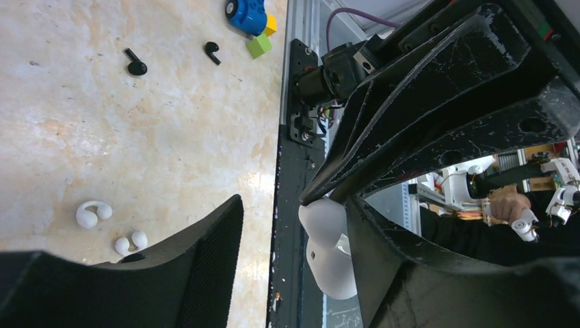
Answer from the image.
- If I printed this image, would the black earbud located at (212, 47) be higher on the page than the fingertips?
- yes
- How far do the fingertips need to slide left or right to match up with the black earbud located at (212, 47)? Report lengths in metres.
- 0.111 metres to the left
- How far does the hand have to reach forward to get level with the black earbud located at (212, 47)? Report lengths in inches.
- about 11.5 inches
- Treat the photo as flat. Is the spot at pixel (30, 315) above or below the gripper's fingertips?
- below
